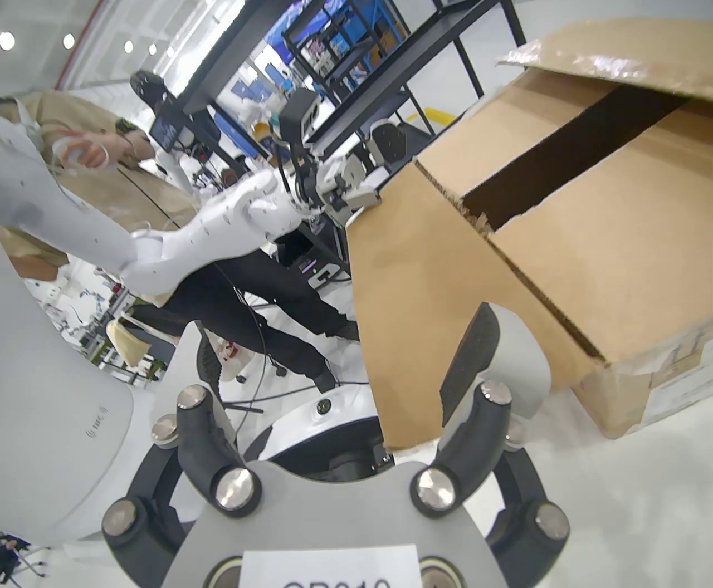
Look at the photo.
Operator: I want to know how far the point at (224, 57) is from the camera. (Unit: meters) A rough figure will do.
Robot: 0.62
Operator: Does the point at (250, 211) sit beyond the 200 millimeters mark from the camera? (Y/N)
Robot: Y
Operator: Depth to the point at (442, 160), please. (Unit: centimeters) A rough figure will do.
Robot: 29
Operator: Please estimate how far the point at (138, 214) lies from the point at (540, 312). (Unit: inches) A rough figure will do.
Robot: 38
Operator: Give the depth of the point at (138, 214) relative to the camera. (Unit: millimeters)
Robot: 762
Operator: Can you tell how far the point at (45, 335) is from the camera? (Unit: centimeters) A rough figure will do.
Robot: 31
